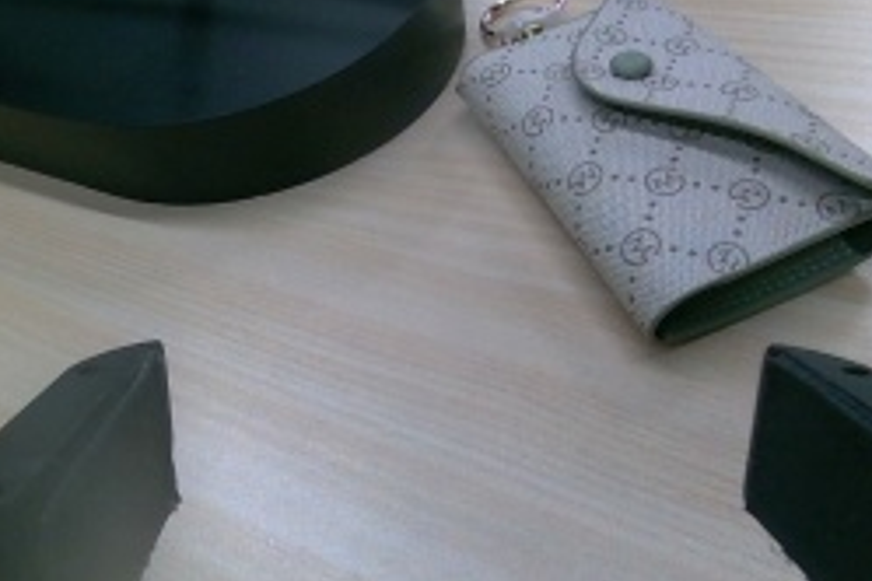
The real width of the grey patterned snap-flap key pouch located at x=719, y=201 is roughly 6.0 centimetres.
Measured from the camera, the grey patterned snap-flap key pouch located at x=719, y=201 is 16.6 centimetres away.
